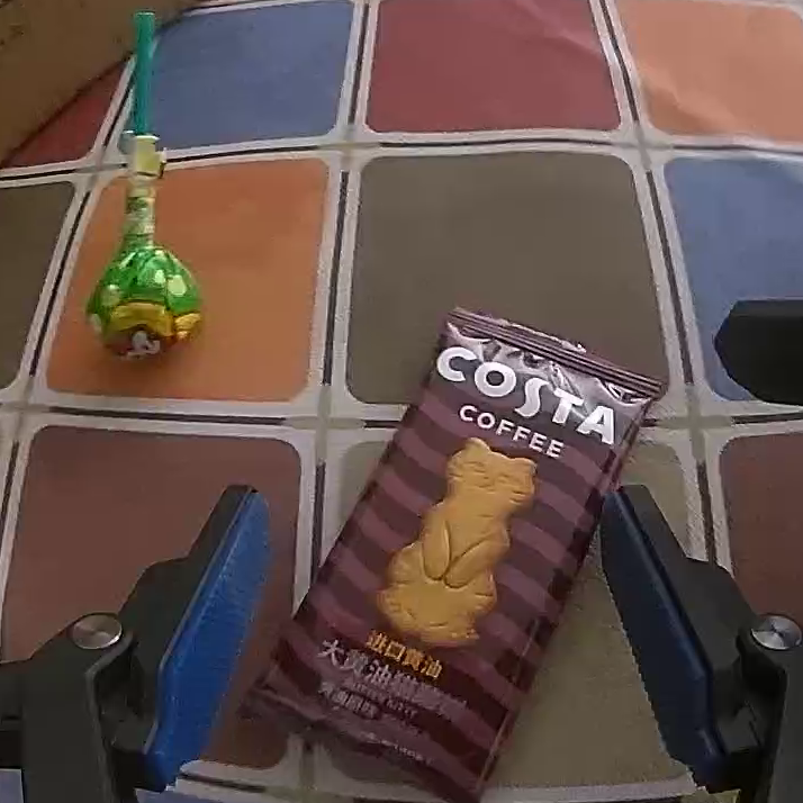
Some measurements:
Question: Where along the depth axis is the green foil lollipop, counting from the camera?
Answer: I'd say 5.2in.

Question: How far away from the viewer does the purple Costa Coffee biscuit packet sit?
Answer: It's 4.5in away.

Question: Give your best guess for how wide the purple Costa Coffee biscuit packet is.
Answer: Somewhere near 1.6in.

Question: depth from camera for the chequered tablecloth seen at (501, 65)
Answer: That's 7.4in.

